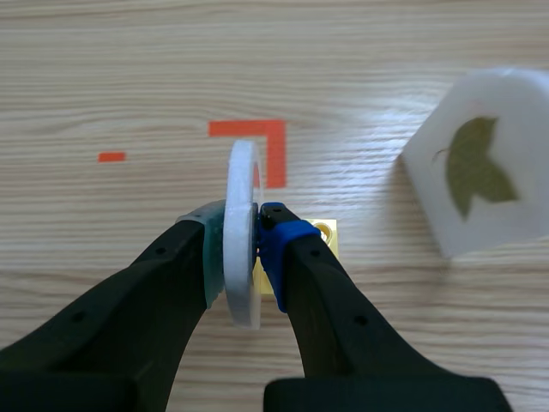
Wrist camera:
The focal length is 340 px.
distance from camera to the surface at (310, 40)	215 mm
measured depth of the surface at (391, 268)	175 mm
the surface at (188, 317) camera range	97 mm
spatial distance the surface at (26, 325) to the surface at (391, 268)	188 mm
